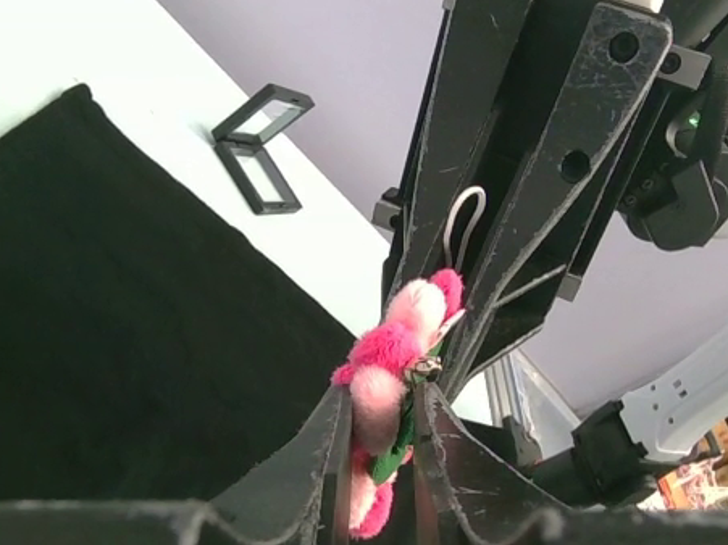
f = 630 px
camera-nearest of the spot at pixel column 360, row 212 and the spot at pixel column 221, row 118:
spot at pixel column 221, row 118
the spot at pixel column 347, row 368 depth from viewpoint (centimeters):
14.6
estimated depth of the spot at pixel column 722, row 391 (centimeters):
51.2
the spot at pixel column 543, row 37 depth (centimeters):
18.7
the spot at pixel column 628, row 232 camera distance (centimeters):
80.9
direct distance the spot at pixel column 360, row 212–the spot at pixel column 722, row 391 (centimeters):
46.3
